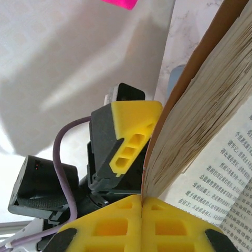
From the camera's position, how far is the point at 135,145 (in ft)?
0.50

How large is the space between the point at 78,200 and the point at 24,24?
438 millimetres

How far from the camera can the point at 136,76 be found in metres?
0.60

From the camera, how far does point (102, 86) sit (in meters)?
0.59

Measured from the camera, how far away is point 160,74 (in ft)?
1.78

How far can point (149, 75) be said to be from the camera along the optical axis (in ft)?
2.02

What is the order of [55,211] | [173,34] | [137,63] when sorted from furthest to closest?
[137,63]
[173,34]
[55,211]

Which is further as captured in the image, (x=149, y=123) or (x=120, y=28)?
(x=120, y=28)

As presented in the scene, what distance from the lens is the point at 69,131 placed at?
23.68 inches

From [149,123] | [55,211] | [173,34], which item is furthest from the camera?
[173,34]

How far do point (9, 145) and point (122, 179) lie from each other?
1.605 ft

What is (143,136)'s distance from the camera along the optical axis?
0.15 metres

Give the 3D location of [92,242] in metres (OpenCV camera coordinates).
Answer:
(-0.009, 0.033, 0.059)

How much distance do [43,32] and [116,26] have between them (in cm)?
17.9

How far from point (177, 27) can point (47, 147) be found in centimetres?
46.7

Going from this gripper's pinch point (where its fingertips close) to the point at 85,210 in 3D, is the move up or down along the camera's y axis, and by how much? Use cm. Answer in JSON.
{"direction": "down", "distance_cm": 6.5}

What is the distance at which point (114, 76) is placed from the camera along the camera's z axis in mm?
588

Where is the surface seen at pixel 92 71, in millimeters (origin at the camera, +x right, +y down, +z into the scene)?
(-89, -148, 566)

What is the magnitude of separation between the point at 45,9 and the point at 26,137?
1.067ft

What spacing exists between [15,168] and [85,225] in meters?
0.62

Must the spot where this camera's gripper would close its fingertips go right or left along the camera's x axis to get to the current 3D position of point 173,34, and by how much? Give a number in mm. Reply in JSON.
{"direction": "right", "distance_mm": 107}

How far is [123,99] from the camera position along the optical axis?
0.818 ft

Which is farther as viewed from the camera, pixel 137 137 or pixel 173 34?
pixel 173 34

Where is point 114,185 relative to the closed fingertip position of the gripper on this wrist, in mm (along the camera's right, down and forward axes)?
(-16, 13, 80)

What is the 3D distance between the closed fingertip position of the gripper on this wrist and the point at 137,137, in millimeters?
68

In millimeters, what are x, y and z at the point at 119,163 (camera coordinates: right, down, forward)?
(-5, 28, 160)

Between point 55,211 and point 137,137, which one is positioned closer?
point 137,137
